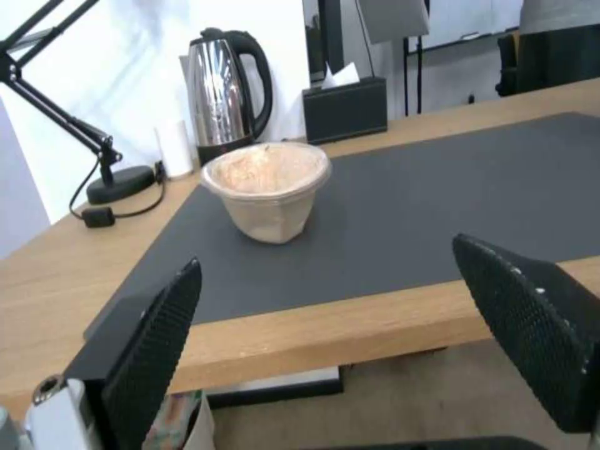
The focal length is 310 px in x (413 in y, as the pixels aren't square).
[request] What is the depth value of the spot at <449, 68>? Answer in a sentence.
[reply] From the viewpoint of this photo, the spot at <449, 68> is 266.4 centimeters away.
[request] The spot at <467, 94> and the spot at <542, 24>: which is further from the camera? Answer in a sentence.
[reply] Of the spot at <467, 94> and the spot at <542, 24>, the camera is farther from the spot at <467, 94>.
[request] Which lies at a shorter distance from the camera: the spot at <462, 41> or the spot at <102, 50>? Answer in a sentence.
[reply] In the depth comparison of the spot at <462, 41> and the spot at <102, 50>, the closer one is the spot at <102, 50>.
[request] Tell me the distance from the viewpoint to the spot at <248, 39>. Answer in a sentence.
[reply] In camera coordinates, the spot at <248, 39> has a depth of 75.6 centimeters.
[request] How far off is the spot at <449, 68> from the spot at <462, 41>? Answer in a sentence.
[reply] The actual distance between the spot at <462, 41> and the spot at <449, 68> is close to 19.0 centimeters.
